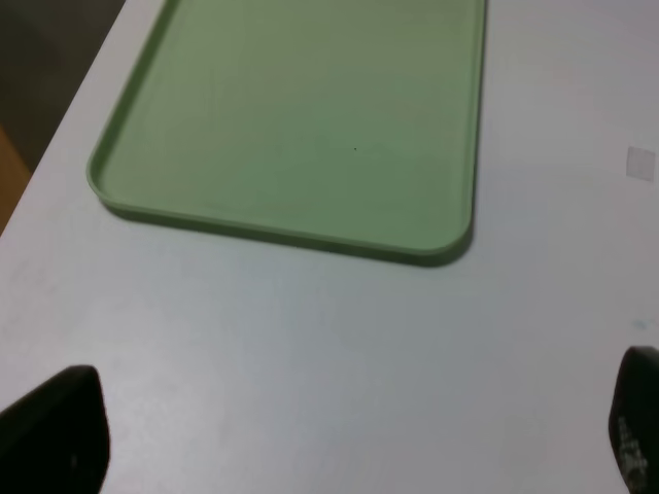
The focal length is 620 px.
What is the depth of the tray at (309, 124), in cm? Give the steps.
True size ≈ 26.1 cm
Opposite edges: (115, 110), (477, 134)
Size in pixels = √((477 − 115)² + (134 − 110)²) = 363 px
Depth = focal length × true size / size in pixels = 620 × 26.1 / 363 = 44.6 cm
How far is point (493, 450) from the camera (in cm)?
33.6
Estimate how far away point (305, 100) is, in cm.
46.5
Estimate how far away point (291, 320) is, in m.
0.377
